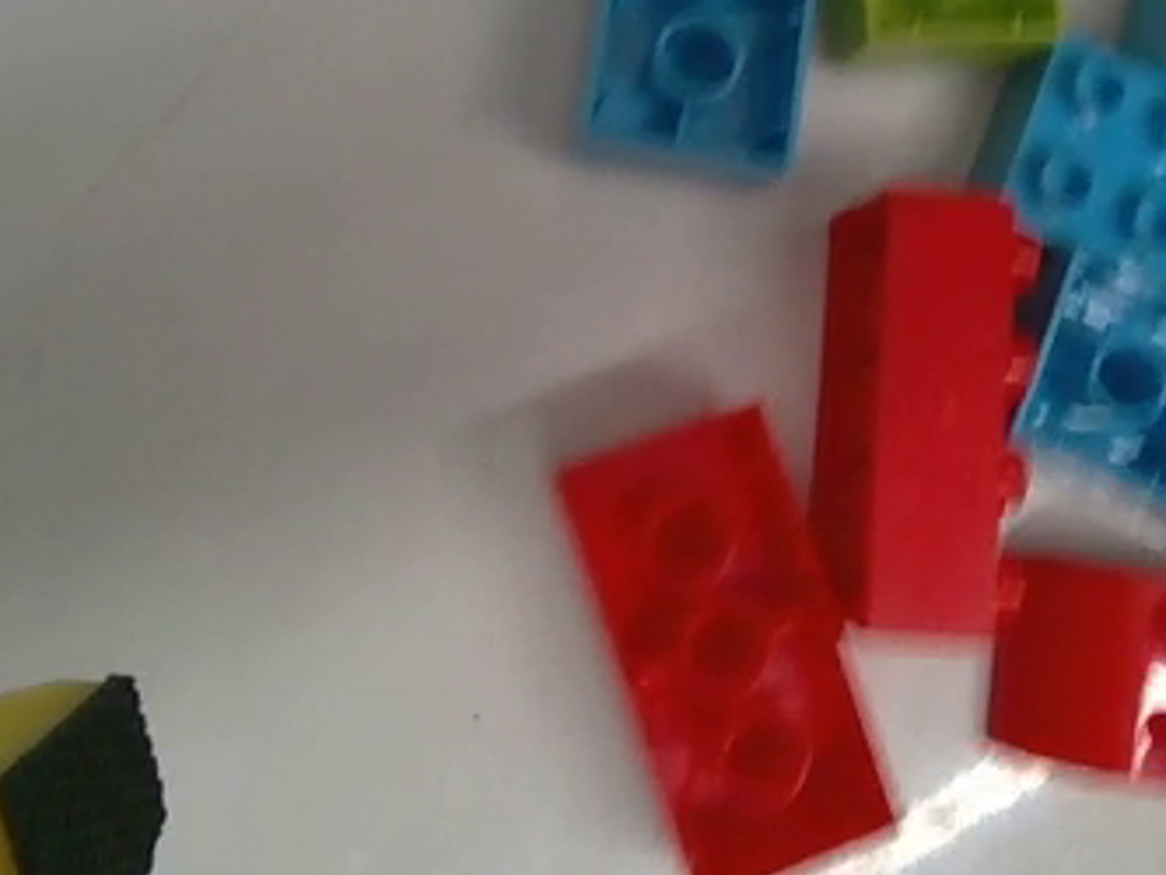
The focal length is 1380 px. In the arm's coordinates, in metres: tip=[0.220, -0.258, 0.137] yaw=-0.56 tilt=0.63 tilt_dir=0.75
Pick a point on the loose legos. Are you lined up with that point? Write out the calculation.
Loose legos: at (943, 278)
Going straight down, the gripper lands at: (542, 590)
Error right in the picture ≈ 0.054 m
Error up in the picture ≈ 0.044 m
Picture right, in the arm's axes = (cos(yaw), sin(yaw)) = (cos(-0.56), sin(-0.56)) = (0.847, -0.531)
Picture up, in the arm's axes = (-sin(yaw), cos(yaw)) = (0.531, 0.847)
Move = error right × picture right + error up × picture up = 0.054 × (0.847, -0.531) + 0.044 × (0.531, 0.847) = (0.069, 0.009) m
Target = tip + move = (0.220, -0.258) + (0.069, 0.009) = (0.289, -0.249) m
Distance to move = √(0.069² + 0.009²) = 0.070 m
Lined up (within 0.02 m)? 0.070 ≥ 0.02, so no
